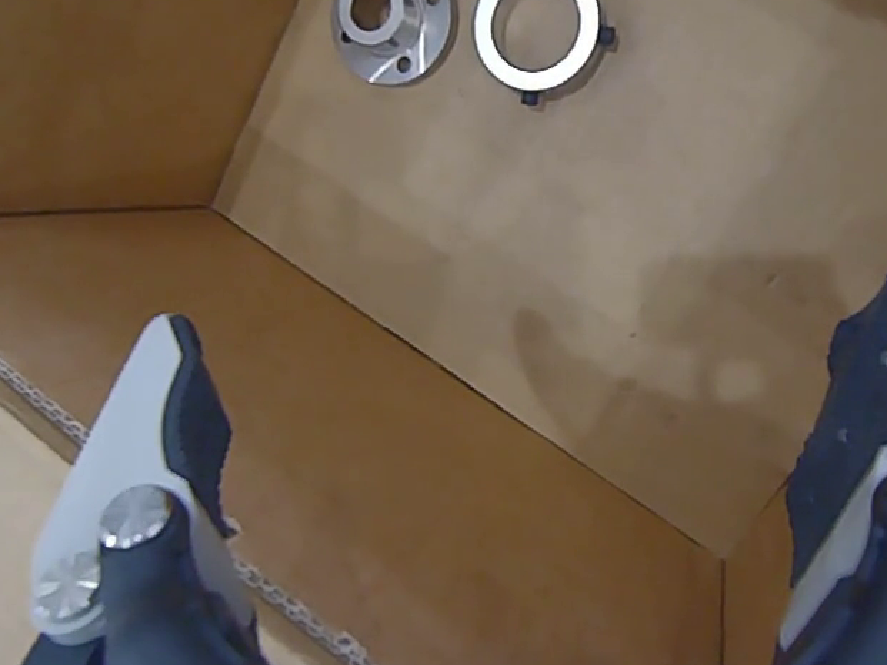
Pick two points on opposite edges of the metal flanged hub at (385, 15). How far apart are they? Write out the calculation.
Physical size ~ 4.9 cm
Edges: (332, 15), (453, 15)
Size in pixels = 453 - 332 = 121 px
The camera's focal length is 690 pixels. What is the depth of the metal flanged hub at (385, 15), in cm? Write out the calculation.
Distance = focal length * physical size / size in pixels = 690 * 4.9 / 121 = 27.9 cm
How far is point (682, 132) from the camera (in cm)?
26.3
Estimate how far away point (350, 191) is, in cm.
30.9
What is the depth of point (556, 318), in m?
0.288
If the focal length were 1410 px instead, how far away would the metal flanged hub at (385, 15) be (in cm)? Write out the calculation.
Distance = focal length * physical size / size in pixels = 1410 * 4.9 / 121 = 57.1 cm
